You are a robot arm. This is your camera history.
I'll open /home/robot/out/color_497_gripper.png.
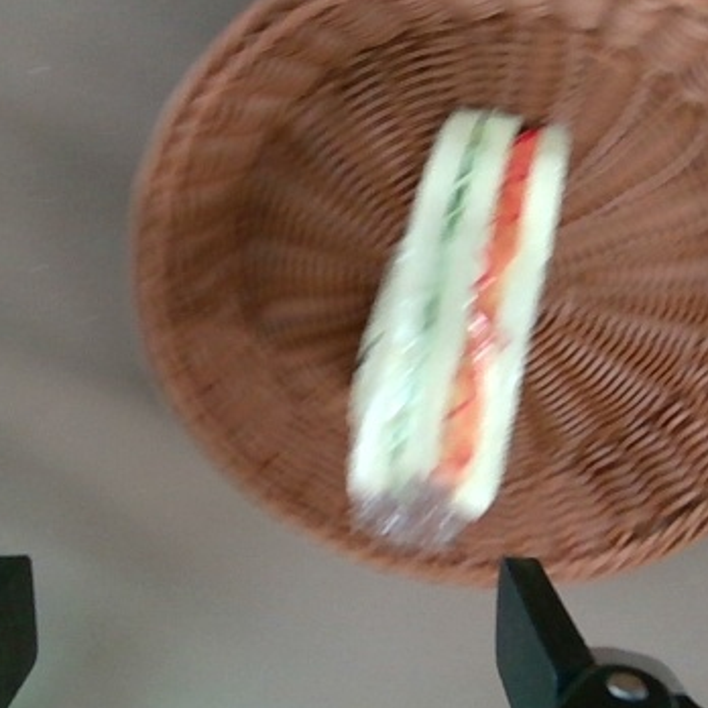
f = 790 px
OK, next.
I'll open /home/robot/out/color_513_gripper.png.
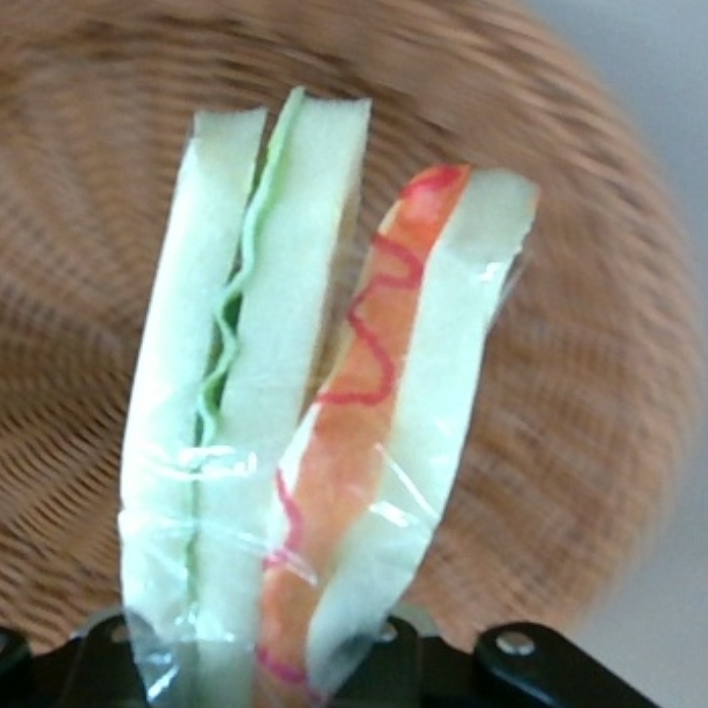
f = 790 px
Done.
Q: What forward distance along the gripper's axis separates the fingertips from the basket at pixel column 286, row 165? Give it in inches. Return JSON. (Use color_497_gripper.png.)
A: {"value_in": 8}
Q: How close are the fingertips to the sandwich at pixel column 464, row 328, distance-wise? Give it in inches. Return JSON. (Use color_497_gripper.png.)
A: {"value_in": 5}
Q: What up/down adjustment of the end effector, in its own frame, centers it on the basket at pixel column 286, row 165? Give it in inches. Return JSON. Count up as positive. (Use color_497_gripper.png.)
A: {"up_in": 3}
